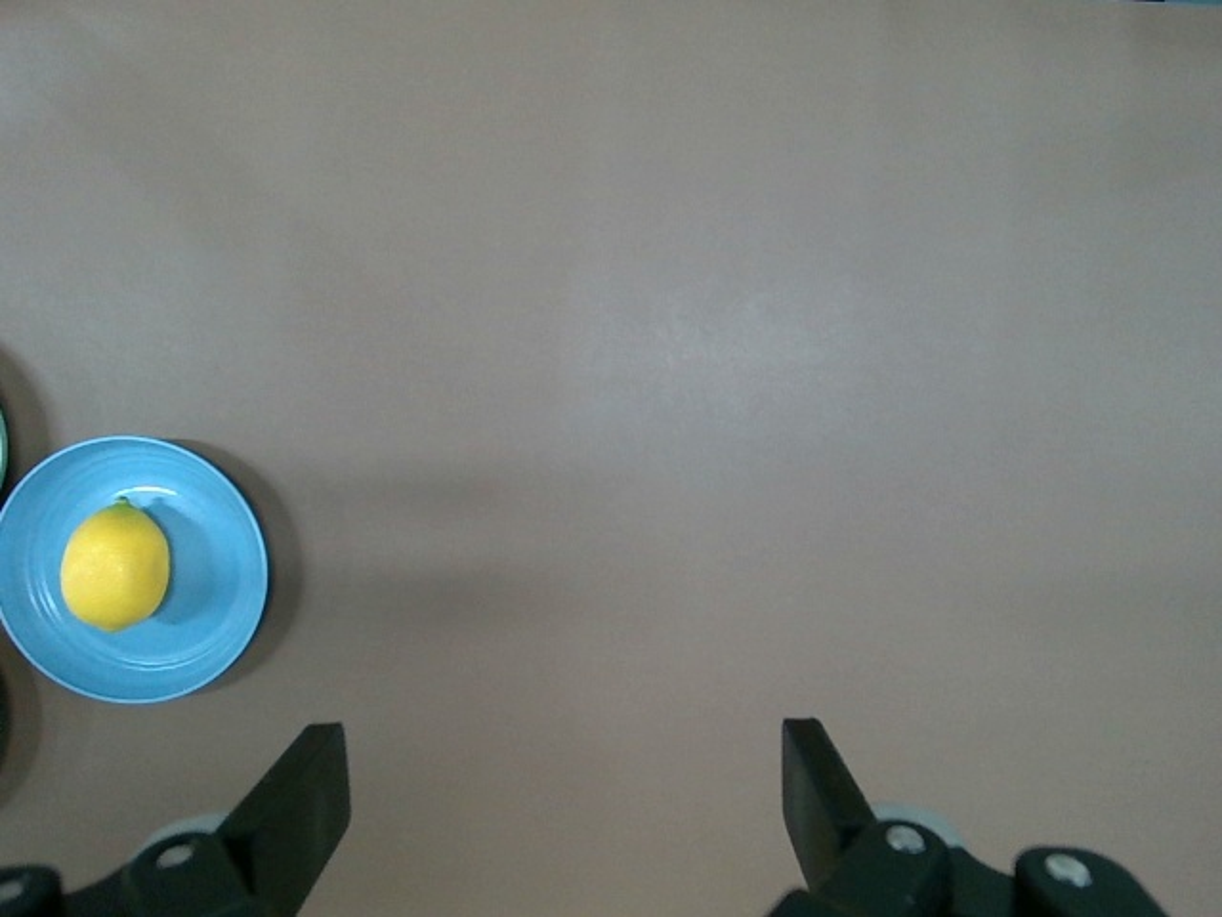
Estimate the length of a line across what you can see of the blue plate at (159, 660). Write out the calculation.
Real size ~ 19.4 cm
Edges: (134, 438), (134, 702)
Size in the image = 702 - 438 = 264 px
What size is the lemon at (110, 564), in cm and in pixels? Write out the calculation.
Real size ~ 7.5 cm
Edges: (75, 529), (155, 609)
Size in the image = sqrt((155 - 75)**2 + (609 - 529)**2) = 113 px
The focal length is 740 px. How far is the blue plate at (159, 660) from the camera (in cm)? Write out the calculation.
Distance = focal length * real size / size in the image = 740 * 19.4 / 264 = 54.4 cm
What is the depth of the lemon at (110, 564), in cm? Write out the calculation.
Distance = focal length * real size / size in the image = 740 * 7.5 / 113 = 49.1 cm
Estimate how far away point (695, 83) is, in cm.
53.8
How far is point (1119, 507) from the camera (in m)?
0.569
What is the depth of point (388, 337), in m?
0.547
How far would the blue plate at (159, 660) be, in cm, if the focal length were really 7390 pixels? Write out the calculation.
Distance = focal length * real size / size in the image = 7390 * 19.4 / 264 = 543.1 cm
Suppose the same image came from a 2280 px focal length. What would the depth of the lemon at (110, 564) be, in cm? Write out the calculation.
Distance = focal length * real size / size in the image = 2280 * 7.5 / 113 = 151.3 cm
